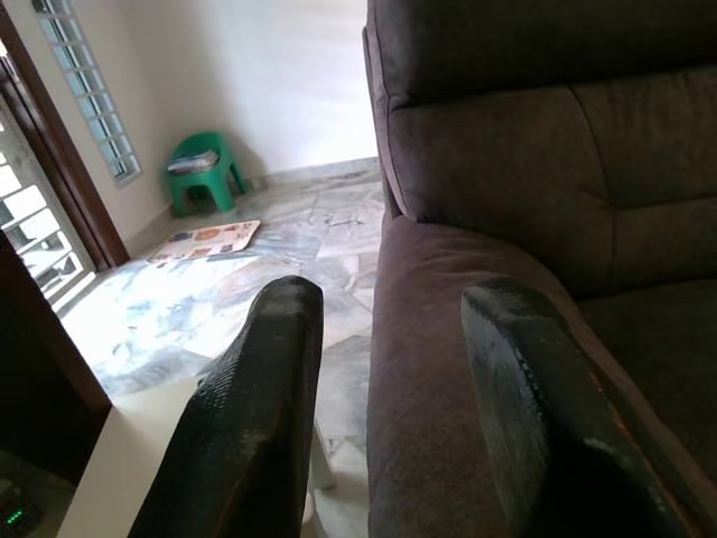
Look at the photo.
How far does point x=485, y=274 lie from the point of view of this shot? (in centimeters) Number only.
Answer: 58.2
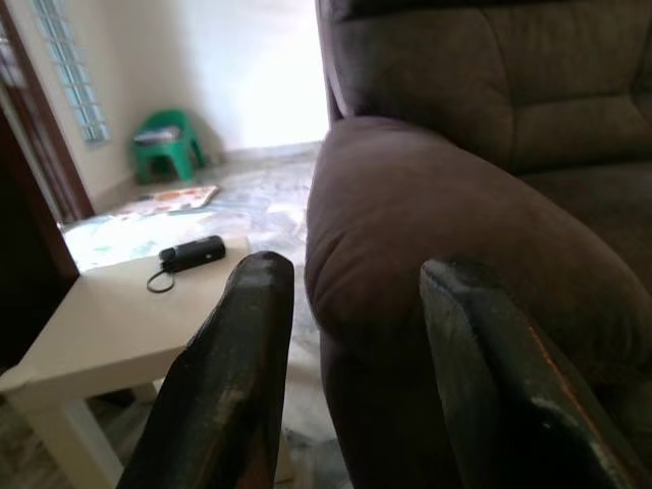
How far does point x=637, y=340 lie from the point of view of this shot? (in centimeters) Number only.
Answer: 27.2
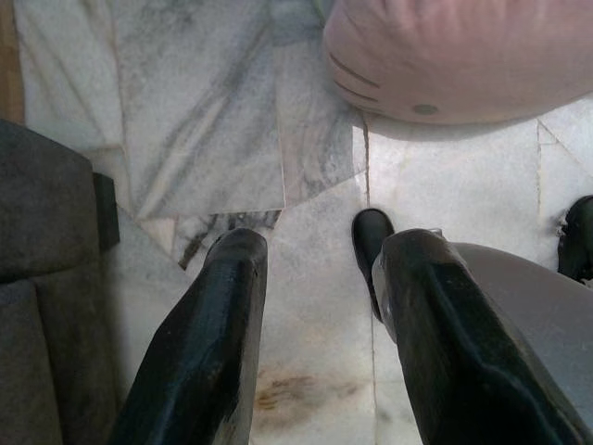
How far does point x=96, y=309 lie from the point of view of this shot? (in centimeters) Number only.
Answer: 59.6
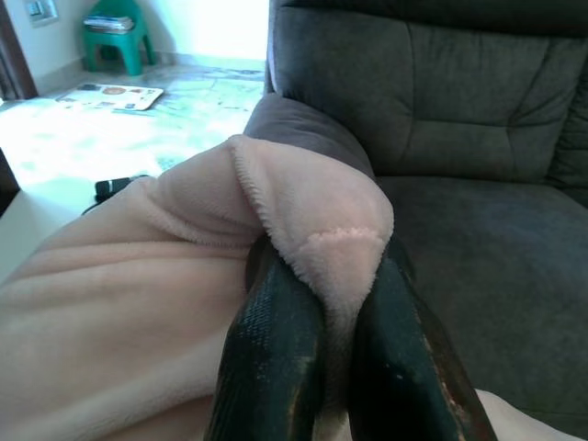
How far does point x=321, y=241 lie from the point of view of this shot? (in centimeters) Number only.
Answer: 6.2
